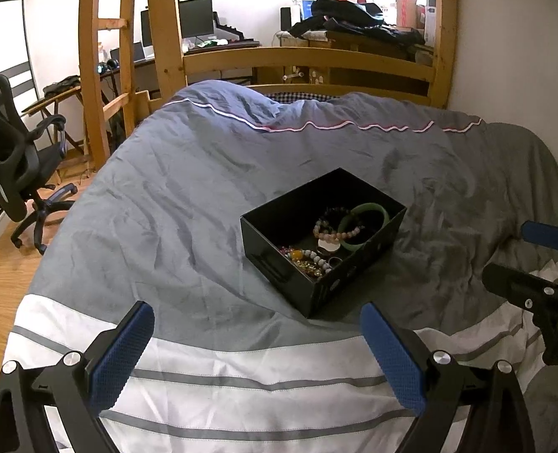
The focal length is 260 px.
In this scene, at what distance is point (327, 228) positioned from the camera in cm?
36.1

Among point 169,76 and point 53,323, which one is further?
point 169,76

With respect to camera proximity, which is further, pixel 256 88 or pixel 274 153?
pixel 256 88

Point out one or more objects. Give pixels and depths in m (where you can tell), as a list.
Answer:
- green bangle (371,224)
- black open box (345,278): 0.271 m
- pink bead bracelet (329,228)
- office chair (10,152)
- amber bead (295,254)
- grey duvet (199,173): 0.408 m

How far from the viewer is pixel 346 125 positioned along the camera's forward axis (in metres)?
0.577

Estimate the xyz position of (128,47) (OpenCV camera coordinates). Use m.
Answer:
(-0.467, -0.588, 0.578)

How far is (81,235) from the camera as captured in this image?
254 mm

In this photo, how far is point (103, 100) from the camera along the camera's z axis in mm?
1417

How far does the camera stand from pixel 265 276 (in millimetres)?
293

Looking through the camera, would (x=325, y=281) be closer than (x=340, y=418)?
No

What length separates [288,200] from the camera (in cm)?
31.7

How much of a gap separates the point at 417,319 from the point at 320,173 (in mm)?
286

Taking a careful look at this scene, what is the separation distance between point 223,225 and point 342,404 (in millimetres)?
265

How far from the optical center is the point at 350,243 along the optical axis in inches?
13.25

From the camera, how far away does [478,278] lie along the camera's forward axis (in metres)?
0.296

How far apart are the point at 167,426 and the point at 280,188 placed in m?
0.353

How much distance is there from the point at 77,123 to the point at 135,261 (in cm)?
227.5

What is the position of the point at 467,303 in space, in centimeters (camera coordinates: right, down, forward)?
(25.5, 9.9, 26.9)
